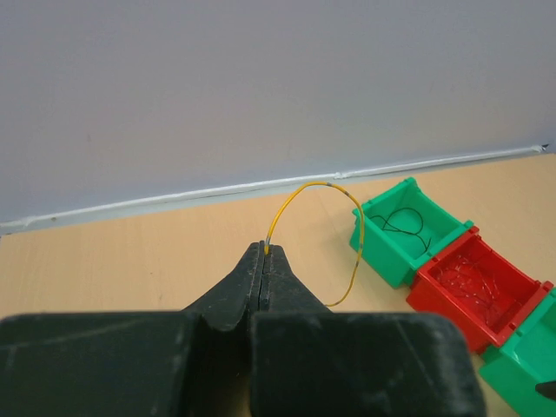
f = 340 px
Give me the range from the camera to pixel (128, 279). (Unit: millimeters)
471 millimeters

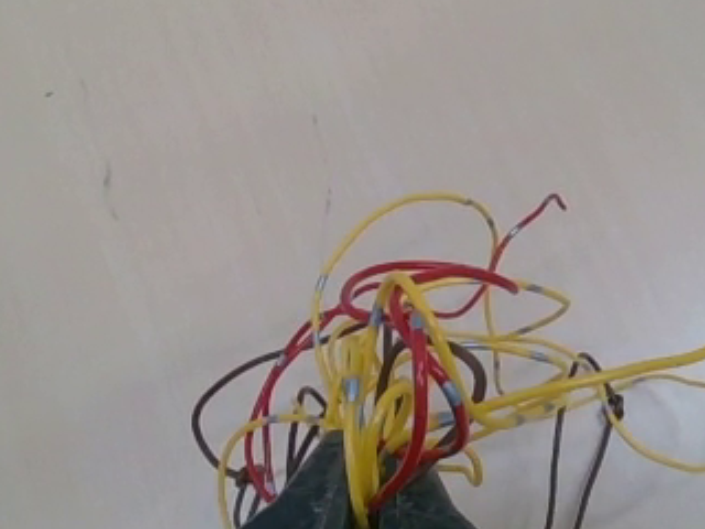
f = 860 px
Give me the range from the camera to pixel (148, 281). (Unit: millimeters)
300 millimeters

